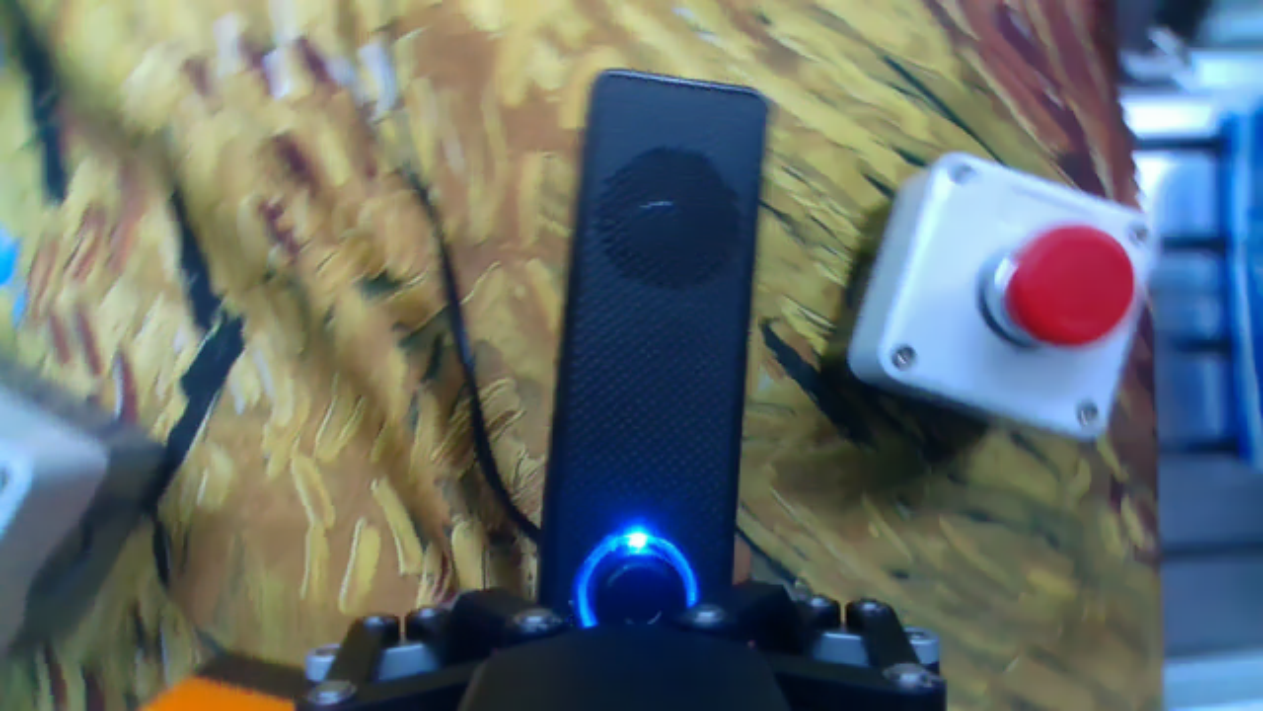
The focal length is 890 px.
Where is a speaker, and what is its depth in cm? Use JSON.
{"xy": [652, 374], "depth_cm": 26.8}
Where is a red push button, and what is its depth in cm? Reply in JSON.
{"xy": [1072, 283], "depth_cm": 23.3}
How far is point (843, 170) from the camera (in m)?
0.33
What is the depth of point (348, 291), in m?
0.31
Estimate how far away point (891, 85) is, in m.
0.33
